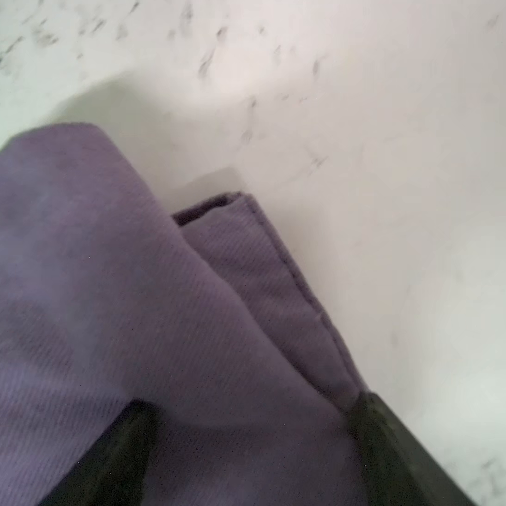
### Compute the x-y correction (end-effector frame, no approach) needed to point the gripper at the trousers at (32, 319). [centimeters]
Jog 7.1 cm left and 2.2 cm up.

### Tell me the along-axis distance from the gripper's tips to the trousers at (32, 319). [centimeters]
Approximately 1.3 cm.

